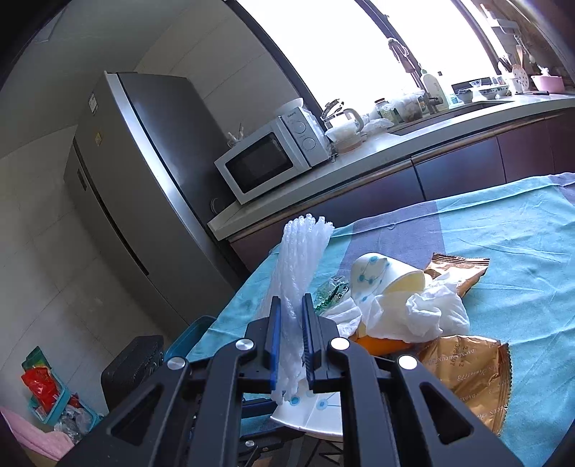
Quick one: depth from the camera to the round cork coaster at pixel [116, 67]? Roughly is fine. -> round cork coaster not visible
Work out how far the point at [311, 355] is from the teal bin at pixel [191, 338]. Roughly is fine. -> roughly 61 centimetres
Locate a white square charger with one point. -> can't see any white square charger
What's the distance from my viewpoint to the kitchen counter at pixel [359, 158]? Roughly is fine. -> roughly 59 centimetres
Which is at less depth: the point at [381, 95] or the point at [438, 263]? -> the point at [438, 263]
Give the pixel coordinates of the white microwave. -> [275, 158]
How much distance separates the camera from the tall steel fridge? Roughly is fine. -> roughly 70 centimetres
